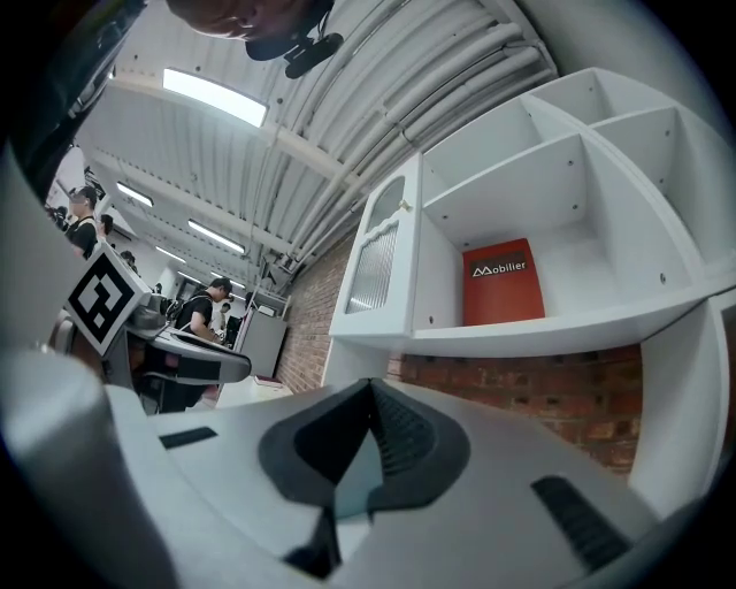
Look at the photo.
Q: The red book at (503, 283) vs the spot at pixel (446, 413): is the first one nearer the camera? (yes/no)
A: No.
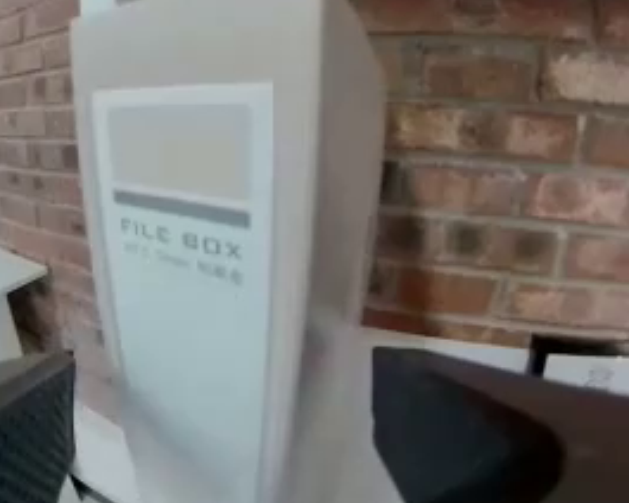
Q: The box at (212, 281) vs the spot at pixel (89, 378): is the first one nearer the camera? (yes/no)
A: Yes.
